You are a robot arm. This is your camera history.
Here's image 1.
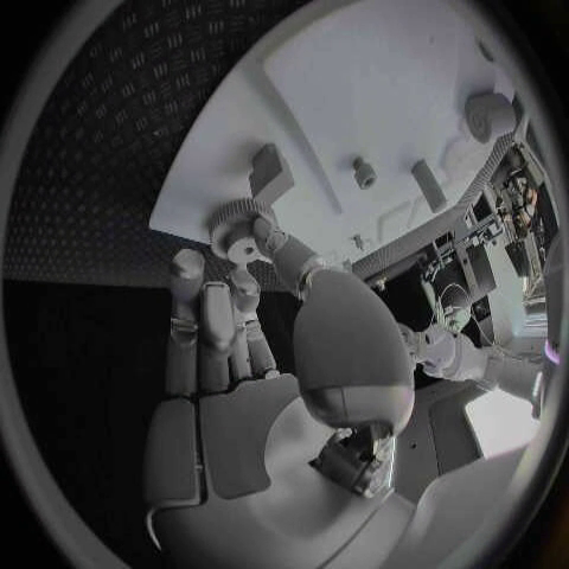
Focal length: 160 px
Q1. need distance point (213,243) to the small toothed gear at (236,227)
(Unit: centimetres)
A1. About 2.4 centimeters apart.

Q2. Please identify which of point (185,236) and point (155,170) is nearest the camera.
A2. Point (155,170) is closest.

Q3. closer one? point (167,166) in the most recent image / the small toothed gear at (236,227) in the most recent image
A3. Point (167,166) in the most recent image is nearer.

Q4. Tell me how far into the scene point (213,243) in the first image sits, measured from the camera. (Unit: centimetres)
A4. It's about 12.9 centimeters away.

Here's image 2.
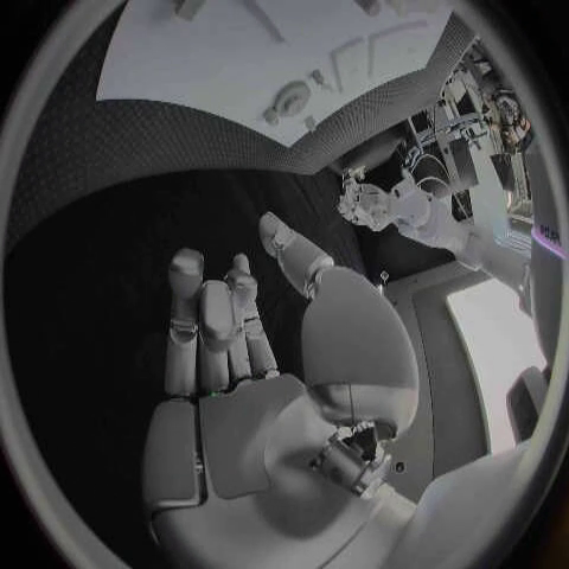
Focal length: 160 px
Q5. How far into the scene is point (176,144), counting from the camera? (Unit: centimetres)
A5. About 16.1 centimeters from the camera.

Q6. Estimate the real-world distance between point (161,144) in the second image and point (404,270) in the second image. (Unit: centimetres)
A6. Best guess: 364.5 centimeters.

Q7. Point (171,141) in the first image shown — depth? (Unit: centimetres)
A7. 6.1 centimeters from the camera.

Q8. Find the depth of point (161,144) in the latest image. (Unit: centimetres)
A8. About 14.3 centimeters from the camera.

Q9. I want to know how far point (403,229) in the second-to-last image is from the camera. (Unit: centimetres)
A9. Depth: 25.3 centimeters.

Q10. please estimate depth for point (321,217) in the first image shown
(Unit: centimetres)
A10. That's 16.4 centimeters.

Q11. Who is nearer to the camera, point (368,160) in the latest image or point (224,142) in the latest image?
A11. It looks like point (224,142) in the latest image is nearer.

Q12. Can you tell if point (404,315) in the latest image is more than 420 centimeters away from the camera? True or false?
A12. false

